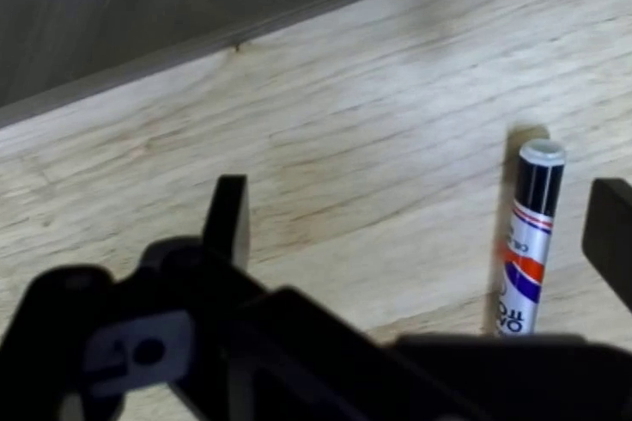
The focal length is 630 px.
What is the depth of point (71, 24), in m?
0.898
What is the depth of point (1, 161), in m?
0.226
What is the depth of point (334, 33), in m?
0.214
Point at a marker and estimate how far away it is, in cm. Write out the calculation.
Position in the image: (529, 242)
Edge pixels: (508, 233), (549, 240)
Apparent span = sqrt((549 - 508)^2 + (240 - 233)^2) = 42 px
True span ≈ 1.5 cm
Distance from the camera = focal length * true span / apparent span = 630 * 1.5 / 42 = 22.5 cm
